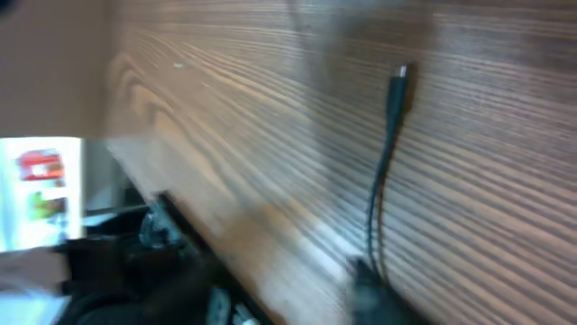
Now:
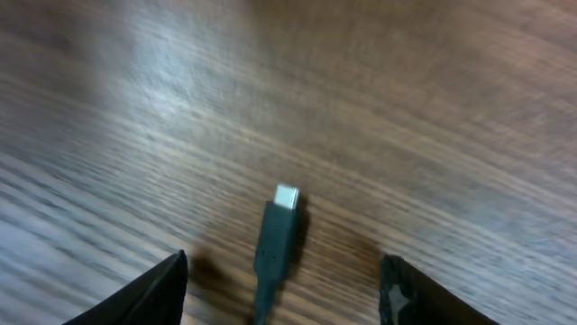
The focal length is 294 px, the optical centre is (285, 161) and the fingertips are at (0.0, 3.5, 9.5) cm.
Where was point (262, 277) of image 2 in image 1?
[387, 114]
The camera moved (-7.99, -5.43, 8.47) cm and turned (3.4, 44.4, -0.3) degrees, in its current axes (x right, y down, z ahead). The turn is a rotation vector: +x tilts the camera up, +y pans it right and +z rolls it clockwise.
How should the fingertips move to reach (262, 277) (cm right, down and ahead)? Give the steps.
Same point in image 1: (387, 114)
Lens distortion: small
Corrected for the turn = (387, 114) rotated by (-3.4, -44.4, 0.3) degrees = (147, 131)
Parallax in y = 131 - 277 = -146 px
Pixels from centre = 131 - 161 = -30 px
Depth = (focal length * move down - pixels from centre * move ahead) / parallax = (294 * (-5.43) - (-30) * 8.47) / (-146) = (-1596.42 - (-254.1)) / (-146) = -1342.32 / (-146) = 9.2 cm
Right of the camera = (x - centre x) * depth / focal length = (262 - 285) * 9.2 / 294 = -0.7 cm
Down from the camera = (y - centre y) * depth / focal length = (277 - 161) * 9.2 / 294 = 3.6 cm
Offset = (right, down, depth) - fingertips = (-0.7, 3.6, 9.2) - (0.0, 3.5, 9.5) = (-0.7, 0.1, -0.3) cm
Between the fingers? yes
